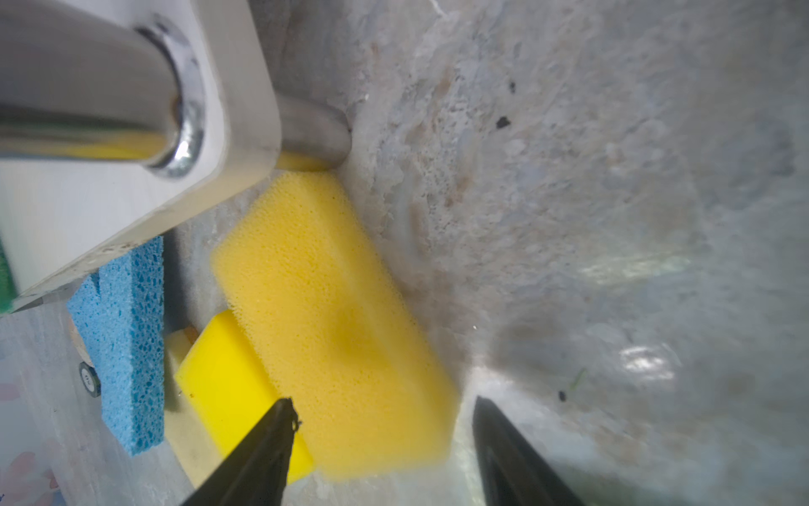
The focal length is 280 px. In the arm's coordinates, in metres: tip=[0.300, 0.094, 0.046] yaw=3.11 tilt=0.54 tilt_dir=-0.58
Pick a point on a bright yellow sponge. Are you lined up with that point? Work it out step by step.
Bright yellow sponge: pixel (324, 318)
Spot straight below the gripper: (389, 400)
Error right in the image ≈ -0.027 m
Error up in the image ≈ 0.024 m
Image right, in the arm's axes = (cos(yaw), sin(yaw)) = (cos(3.11), sin(3.11)) = (-1.000, 0.032)
Image up, in the arm's axes = (-sin(yaw), cos(yaw)) = (-0.032, -1.000)
Move = error right × image right + error up × image up = -0.027 × (-1.000, 0.032) + 0.024 × (-0.032, -1.000) = (0.026, -0.025) m
Goal = tip + move = (0.300, 0.094) + (0.026, -0.025) = (0.326, 0.069) m
Distance to move = √(0.026² + (-0.025)²) = 0.036 m
Lined up (within 0.02 m)? 0.036 ≥ 0.02, so no
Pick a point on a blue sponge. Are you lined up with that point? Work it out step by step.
Blue sponge: pixel (116, 304)
Spot straight below the gripper: (389, 400)
Error right in the image ≈ -0.188 m
Error up in the image ≈ 0.003 m
Image right, in the arm's axes = (cos(yaw), sin(yaw)) = (cos(3.11), sin(3.11)) = (-1.000, 0.032)
Image up, in the arm's axes = (-sin(yaw), cos(yaw)) = (-0.032, -1.000)
Move = error right × image right + error up × image up = -0.188 × (-1.000, 0.032) + 0.003 × (-0.032, -1.000) = (0.188, -0.009) m
Goal = tip + move = (0.300, 0.094) + (0.188, -0.009) = (0.488, 0.085) m
Distance to move = √(0.188² + (-0.009)²) = 0.188 m
Lined up (within 0.02 m)? 0.188 ≥ 0.02, so no
